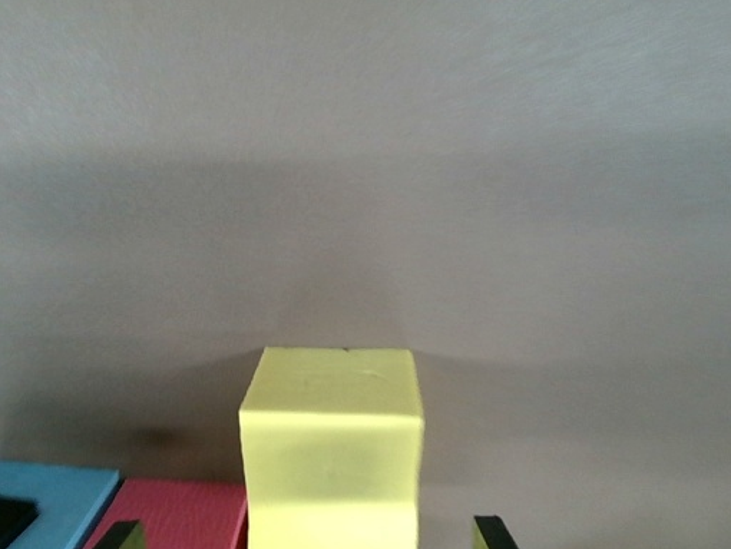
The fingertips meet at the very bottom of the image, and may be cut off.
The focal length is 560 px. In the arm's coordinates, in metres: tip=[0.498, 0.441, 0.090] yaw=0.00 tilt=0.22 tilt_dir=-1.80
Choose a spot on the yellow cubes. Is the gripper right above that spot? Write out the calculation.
Yellow cubes: at (333, 452)
Spot straight below the gripper: (317, 478)
Offset right in the image ≈ 0.006 m
Offset up in the image ≈ 0.010 m
Image right, in the arm's axes = (cos(yaw), sin(yaw)) = (cos(0.00), sin(0.00)) = (1.000, 0.000)
Image up, in the arm's axes = (-sin(yaw), cos(yaw)) = (0.000, 1.000)
Move = offset right × image right + offset up × image up = 0.006 × (1.000, 0.000) + 0.010 × (0.000, 1.000) = (0.006, 0.010) m
Goal = tip + move = (0.498, 0.441) + (0.006, 0.010) = (0.504, 0.451) m
Length of the move = √(0.006² + 0.010²) = 0.012 m
Lined up (within 0.02 m)? 0.012 < 0.02, so yes
